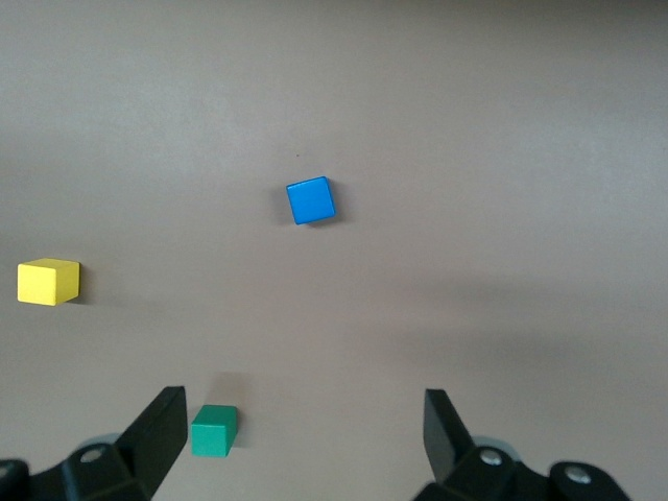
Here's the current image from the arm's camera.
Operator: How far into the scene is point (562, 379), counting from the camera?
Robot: About 57.2 cm.
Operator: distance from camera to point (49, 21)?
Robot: About 51.0 cm.
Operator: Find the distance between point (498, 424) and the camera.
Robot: About 58.6 cm.
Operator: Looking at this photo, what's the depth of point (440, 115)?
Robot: About 51.7 cm.
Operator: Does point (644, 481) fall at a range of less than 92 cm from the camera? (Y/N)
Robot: Y.
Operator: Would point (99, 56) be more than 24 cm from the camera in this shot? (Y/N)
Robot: Y.
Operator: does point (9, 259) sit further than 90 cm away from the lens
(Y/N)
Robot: N.
